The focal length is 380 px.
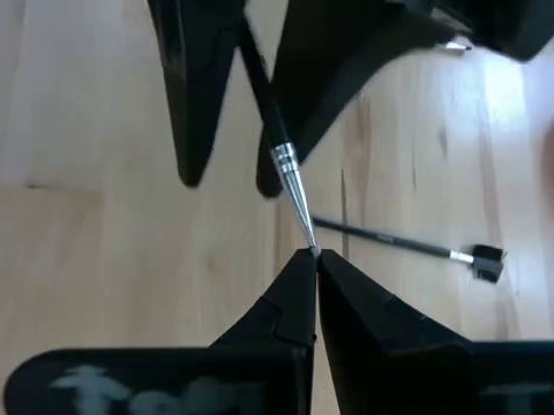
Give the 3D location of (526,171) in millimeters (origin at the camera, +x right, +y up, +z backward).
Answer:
(197, 29, -289)

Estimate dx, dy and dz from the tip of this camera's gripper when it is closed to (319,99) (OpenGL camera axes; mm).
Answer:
(0, 51, -9)

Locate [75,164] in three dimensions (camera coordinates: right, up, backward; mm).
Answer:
(-96, 21, -180)

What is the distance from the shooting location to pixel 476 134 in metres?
0.275

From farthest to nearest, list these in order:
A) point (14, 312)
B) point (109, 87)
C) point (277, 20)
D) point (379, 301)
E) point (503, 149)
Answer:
point (503, 149) → point (277, 20) → point (109, 87) → point (14, 312) → point (379, 301)

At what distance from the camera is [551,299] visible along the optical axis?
27.6 cm

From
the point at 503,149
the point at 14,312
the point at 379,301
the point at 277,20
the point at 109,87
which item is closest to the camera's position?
the point at 379,301

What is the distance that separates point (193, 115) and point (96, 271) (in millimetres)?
109

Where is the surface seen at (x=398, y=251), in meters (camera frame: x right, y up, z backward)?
(0.077, -0.028, -0.236)

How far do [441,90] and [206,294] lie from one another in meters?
0.218

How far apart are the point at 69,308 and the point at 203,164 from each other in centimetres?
10.7

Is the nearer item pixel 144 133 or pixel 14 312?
pixel 14 312

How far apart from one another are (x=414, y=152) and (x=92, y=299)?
0.210 m

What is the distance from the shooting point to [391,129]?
249mm

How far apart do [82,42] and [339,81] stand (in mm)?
146

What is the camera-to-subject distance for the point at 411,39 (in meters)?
0.106

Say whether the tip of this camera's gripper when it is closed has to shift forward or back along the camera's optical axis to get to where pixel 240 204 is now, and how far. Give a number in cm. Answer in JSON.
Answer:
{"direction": "forward", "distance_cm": 9.6}

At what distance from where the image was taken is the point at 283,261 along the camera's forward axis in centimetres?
20.8

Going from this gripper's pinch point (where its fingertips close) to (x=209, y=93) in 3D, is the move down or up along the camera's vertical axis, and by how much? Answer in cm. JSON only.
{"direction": "up", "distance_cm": 4.8}

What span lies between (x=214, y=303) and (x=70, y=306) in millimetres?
65

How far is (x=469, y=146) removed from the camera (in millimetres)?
271

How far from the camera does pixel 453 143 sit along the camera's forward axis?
0.873 ft

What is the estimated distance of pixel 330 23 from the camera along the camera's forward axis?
11.8 cm

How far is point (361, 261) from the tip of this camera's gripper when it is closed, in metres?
0.123

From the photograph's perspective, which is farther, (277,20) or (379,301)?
(277,20)

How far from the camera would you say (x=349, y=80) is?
0.380 feet
